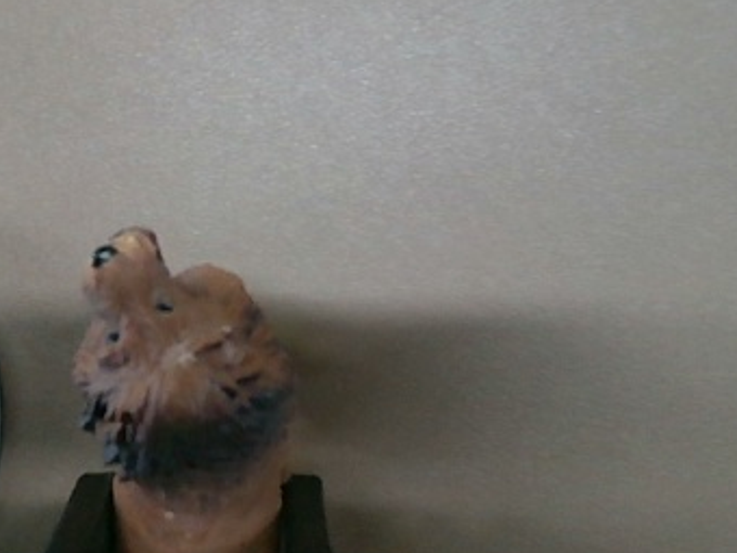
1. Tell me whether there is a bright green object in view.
No, there is no bright green object in view.
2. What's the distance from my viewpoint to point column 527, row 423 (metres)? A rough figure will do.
roughly 0.19 metres
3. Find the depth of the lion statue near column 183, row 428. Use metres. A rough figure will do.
roughly 0.12 metres
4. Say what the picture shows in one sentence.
The picture shows a brown animal-head figurine with dark patches between black gripper jaws, against a plain greyish surface.
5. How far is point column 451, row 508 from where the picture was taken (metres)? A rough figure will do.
roughly 0.19 metres
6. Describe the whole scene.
A brown, painted animal-head figurine with dark fur markings sits between two black gripper fingers at the lower left. Behind it is a plain grey-beige surface with a broad shadow across its lower part. A sliver of something dark is also visible at the left edge.
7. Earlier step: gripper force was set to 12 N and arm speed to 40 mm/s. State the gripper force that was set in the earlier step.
The gripper force was set to 12 N.
